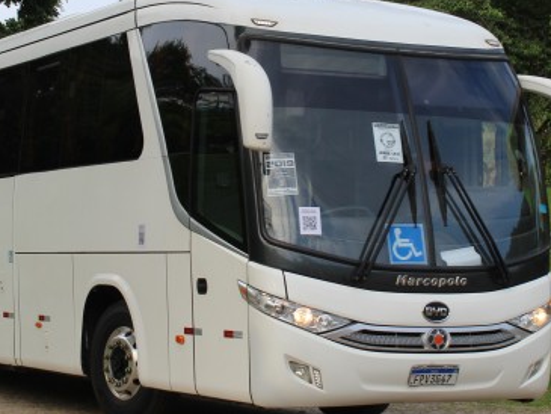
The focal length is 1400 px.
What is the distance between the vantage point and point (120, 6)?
40.3 ft

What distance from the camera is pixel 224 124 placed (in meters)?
10.6

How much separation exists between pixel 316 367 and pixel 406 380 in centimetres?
69

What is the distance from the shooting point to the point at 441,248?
1041 cm

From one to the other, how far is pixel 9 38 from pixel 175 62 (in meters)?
4.27

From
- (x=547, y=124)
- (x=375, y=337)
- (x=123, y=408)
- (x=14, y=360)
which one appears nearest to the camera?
(x=375, y=337)

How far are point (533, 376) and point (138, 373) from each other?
321 centimetres

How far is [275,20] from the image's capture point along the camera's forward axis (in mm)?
10741

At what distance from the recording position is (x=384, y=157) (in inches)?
412

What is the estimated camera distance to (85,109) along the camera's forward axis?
1267 cm

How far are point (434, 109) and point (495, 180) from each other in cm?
72

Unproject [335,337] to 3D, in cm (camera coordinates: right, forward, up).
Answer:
(43, 1004, -93)

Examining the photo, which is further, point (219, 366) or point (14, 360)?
point (14, 360)

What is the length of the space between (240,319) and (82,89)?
11.4ft

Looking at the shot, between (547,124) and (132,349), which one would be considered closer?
(132,349)

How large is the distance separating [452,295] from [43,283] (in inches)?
185

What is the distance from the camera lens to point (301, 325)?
10005 mm

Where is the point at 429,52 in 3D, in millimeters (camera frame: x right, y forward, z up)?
(1219, 11128, 1226)

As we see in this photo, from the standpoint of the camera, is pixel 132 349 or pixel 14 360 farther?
pixel 14 360

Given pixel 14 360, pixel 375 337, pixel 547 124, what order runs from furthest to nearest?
1. pixel 547 124
2. pixel 14 360
3. pixel 375 337

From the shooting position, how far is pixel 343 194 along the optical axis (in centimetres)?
1024

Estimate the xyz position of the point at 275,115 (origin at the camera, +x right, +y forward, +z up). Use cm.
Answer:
(0, 1034, 67)

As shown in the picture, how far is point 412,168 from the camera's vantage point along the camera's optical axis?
10488 mm
